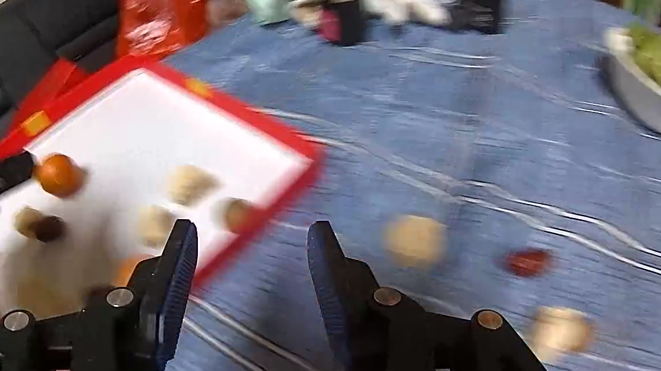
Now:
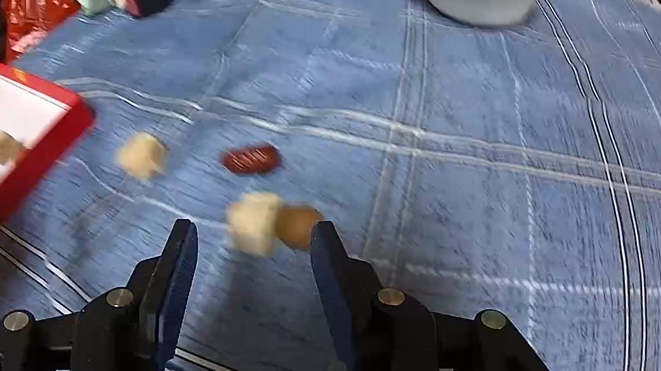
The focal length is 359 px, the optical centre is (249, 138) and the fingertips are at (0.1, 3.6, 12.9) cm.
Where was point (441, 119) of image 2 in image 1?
[655, 237]
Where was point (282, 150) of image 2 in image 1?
[555, 256]
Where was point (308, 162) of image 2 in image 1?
[572, 269]
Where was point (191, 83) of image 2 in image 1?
[432, 149]
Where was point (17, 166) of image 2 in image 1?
[239, 229]
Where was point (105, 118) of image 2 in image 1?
[333, 174]
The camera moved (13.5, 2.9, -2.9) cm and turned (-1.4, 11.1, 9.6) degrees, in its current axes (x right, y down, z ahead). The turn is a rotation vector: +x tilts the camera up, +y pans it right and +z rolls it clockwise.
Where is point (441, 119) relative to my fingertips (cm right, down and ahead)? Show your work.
Match in image 1: (655, 237)
Lens distortion: too large to triangulate
Depth by eye ~ 20.0 cm
Right of the camera ~ 11.9 cm
Down from the camera ~ -1.2 cm
Offset = (right, down, depth) - fingertips = (11.9, -1.2, 20.0) - (0.1, 3.6, 12.9) = (11.8, -4.8, 7.1) cm
Between the fingers? no
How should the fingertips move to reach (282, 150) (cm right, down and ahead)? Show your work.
Match in image 1: (555, 256)
Lens distortion: too large to triangulate
Depth by eye ~ 21.1 cm
Right of the camera = (x - centre x) * depth / focal length = (282 - 249) * 21.1 / 359 = 1.9 cm
Down from the camera = (y - centre y) * depth / focal length = (150 - 138) * 21.1 / 359 = 0.7 cm
Offset = (right, down, depth) - fingertips = (1.9, 0.7, 21.1) - (0.1, 3.6, 12.9) = (1.8, -2.9, 8.2) cm
Between the fingers? no
